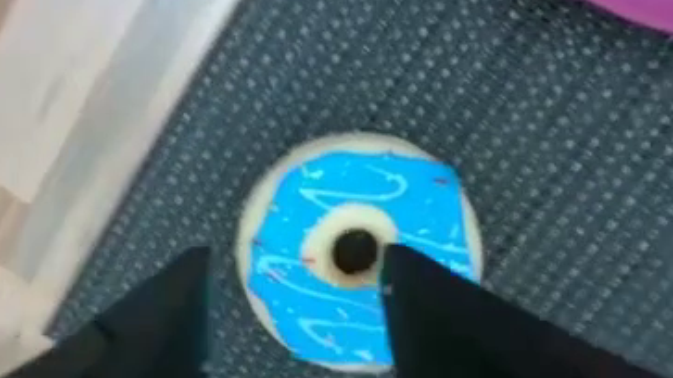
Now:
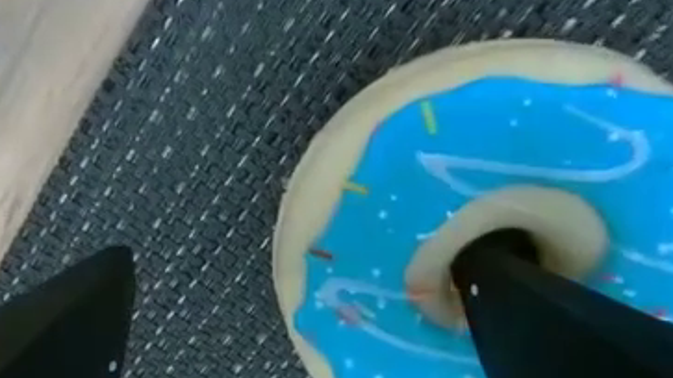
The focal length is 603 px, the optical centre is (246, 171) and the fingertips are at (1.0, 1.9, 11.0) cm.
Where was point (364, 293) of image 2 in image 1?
[280, 262]
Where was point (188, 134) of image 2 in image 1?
[190, 189]
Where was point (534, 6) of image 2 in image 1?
[370, 116]
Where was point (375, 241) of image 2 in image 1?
[283, 234]
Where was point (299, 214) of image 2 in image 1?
[247, 224]
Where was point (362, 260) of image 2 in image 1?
[277, 244]
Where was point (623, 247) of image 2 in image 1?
[402, 232]
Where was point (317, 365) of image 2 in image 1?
[259, 306]
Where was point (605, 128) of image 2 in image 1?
[384, 174]
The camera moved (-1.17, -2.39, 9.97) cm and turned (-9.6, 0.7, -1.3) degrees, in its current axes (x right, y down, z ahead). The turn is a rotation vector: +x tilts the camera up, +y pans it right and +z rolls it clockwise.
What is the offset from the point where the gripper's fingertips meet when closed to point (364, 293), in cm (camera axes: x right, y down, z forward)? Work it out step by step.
In image 1: (280, 262)
Lens distortion: small
With the camera's turn undone = (280, 262) rotated by (9.6, -0.7, 1.3) degrees = (271, 161)
Shift in y = 161 - 293 = -132 px
Pixels from centre = 161 - 171 = -10 px
Depth = (focal length * move down - pixels from centre * move ahead) / shift = (603 * (-2.39) - (-10) * 9.97) / (-132) = (-1441.17 - (-99.7)) / (-132) = -1341.47 / (-132) = 10.2 cm
Right of the camera = (x - centre x) * depth / focal length = (364 - 246) * 10.2 / 603 = 2.0 cm
Down from the camera = (y - centre y) * depth / focal length = (293 - 171) * 10.2 / 603 = 2.1 cm
From the fingertips = (right, down, depth) - fingertips = (2.0, 2.1, 10.2) - (1.0, 1.9, 11.0) = (1.0, 0.2, -0.8) cm
Between the fingers? yes
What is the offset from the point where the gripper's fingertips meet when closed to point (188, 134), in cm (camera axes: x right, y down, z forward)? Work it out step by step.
In image 1: (190, 189)
Lens distortion: small
With the camera's turn undone = (190, 189) rotated by (9.6, -0.7, 1.3) degrees = (183, 86)
Shift in y = 86 - 134 = -48 px
Pixels from centre = 86 - 171 = -85 px
Depth = (focal length * move down - pixels from centre * move ahead) / shift = (603 * (-2.39) - (-85) * 9.97) / (-48) = (-1441.17 - (-847.45)) / (-48) = -593.72 / (-48) = 12.4 cm
Right of the camera = (x - centre x) * depth / focal length = (188 - 246) * 12.4 / 603 = -1.2 cm
Down from the camera = (y - centre y) * depth / focal length = (134 - 171) * 12.4 / 603 = -0.8 cm
From the fingertips = (right, down, depth) - fingertips = (-1.2, -0.8, 12.4) - (1.0, 1.9, 11.0) = (-2.2, -2.7, 1.4) cm
Between the fingers? no
